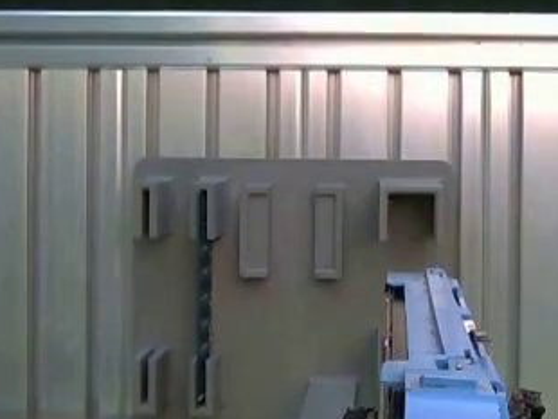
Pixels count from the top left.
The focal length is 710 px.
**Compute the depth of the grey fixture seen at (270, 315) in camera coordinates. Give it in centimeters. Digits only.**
47.2

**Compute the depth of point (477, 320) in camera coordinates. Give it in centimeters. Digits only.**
46.0

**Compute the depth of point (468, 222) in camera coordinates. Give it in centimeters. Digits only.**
45.6

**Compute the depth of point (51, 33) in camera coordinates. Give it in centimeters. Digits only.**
48.6

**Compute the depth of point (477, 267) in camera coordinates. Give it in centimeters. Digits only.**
45.8

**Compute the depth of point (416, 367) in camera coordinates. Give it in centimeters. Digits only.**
15.8

